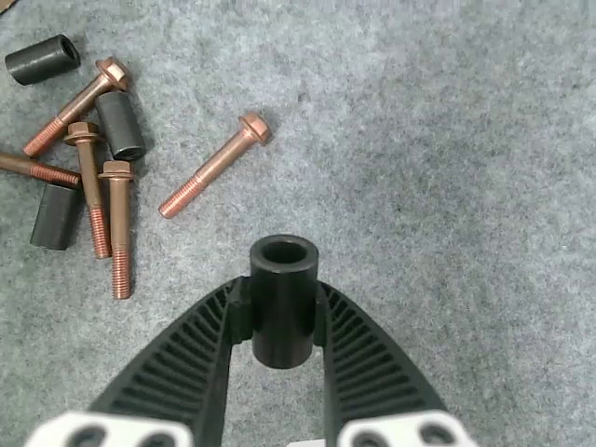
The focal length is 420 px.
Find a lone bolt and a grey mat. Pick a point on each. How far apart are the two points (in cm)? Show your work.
Lone bolt: at (213, 167), depth ≈ 22.5 cm
Grey mat: at (446, 140), depth ≈ 22.6 cm
Difference across the image ≈ 12.6 cm
Depth difference = 22.6 - 22.5 = 0.1 cm
Distance = sqrt(difference across the image^2 + depth difference^2) = sqrt(12.6^2 + 0.1^2) = 12.6 cm
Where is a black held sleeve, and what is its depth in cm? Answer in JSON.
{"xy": [284, 283], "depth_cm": 11.6}
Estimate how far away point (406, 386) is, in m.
0.088
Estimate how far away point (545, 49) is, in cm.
22.6
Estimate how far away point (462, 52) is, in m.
0.229
